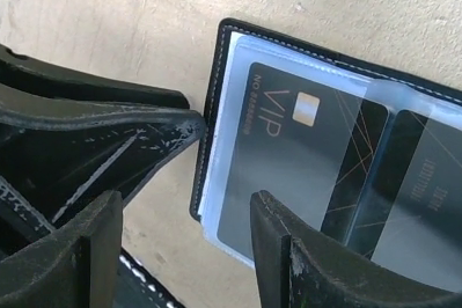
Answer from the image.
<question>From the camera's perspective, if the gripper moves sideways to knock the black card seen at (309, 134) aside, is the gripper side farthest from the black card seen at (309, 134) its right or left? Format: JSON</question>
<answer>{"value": "left"}</answer>
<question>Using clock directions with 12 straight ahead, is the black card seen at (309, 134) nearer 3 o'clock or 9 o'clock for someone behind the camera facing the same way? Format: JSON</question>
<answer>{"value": "3 o'clock"}</answer>
